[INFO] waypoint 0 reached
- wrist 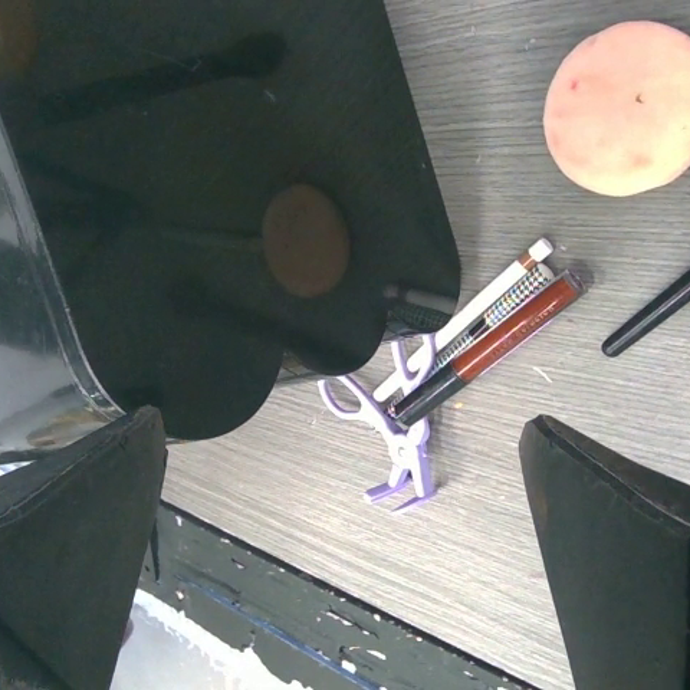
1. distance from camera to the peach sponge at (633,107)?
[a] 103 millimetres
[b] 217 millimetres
[b] 217 millimetres
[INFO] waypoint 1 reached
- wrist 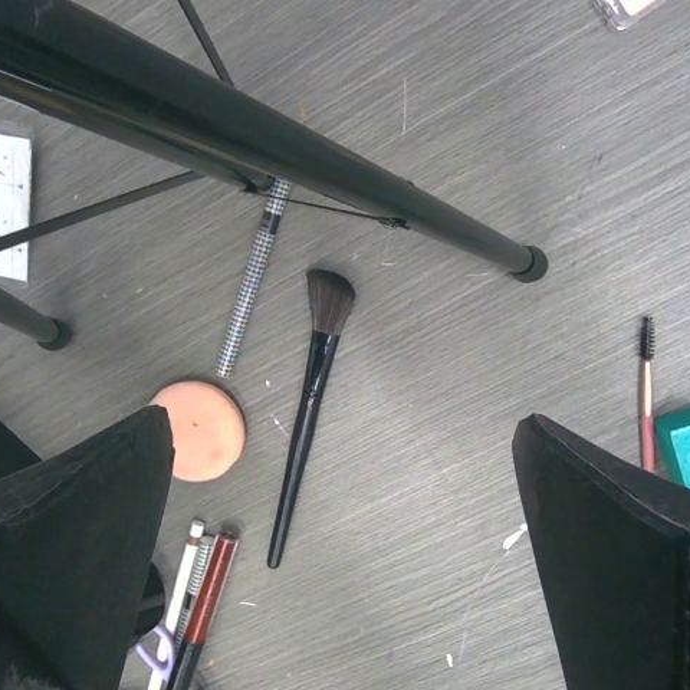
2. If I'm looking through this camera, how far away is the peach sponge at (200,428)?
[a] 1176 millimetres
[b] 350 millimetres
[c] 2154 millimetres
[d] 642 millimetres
[b] 350 millimetres
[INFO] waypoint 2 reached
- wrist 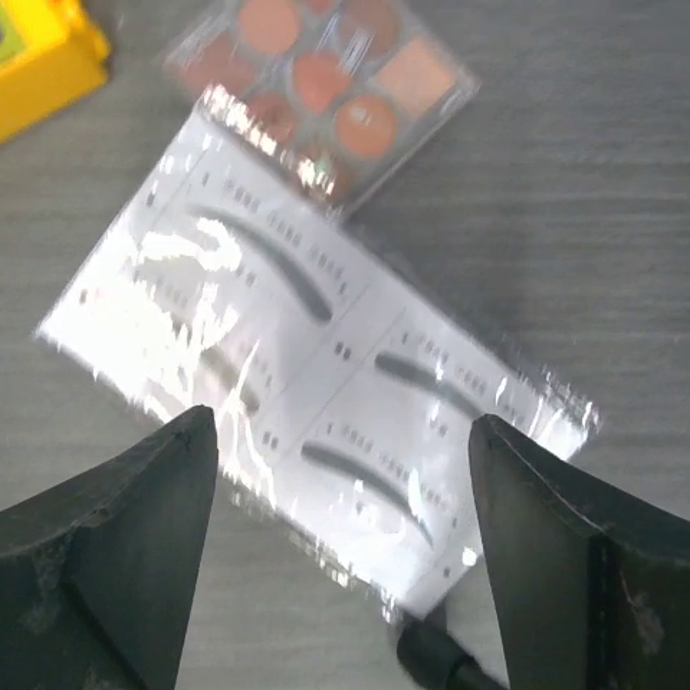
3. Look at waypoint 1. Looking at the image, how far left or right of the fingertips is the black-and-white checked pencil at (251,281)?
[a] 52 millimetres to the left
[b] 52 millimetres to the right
[a] 52 millimetres to the left
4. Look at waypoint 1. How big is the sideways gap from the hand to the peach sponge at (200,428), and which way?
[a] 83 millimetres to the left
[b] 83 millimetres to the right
[a] 83 millimetres to the left
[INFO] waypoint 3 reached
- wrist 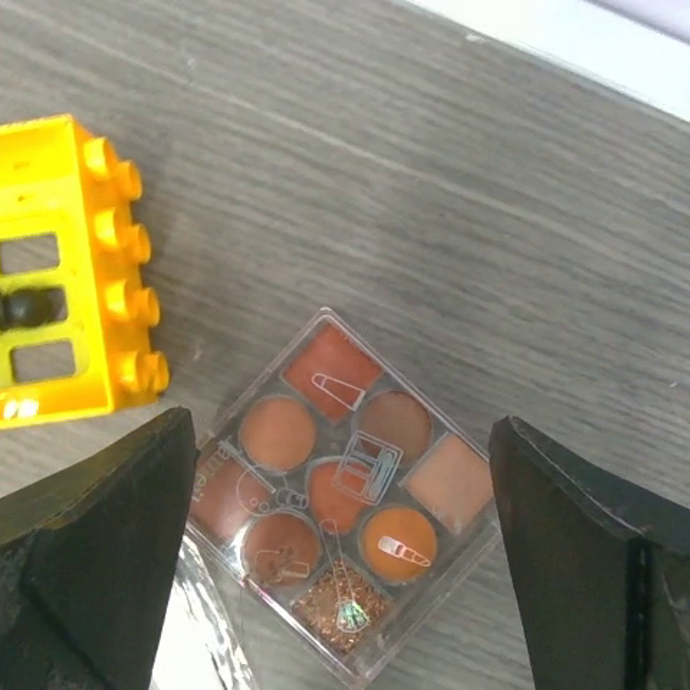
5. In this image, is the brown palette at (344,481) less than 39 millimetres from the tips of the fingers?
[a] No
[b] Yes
[b] Yes
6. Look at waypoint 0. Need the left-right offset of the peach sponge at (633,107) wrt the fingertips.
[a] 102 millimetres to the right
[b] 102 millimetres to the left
[a] 102 millimetres to the right
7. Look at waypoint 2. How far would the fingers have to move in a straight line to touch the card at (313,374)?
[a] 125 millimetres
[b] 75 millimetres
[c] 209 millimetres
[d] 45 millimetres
[d] 45 millimetres
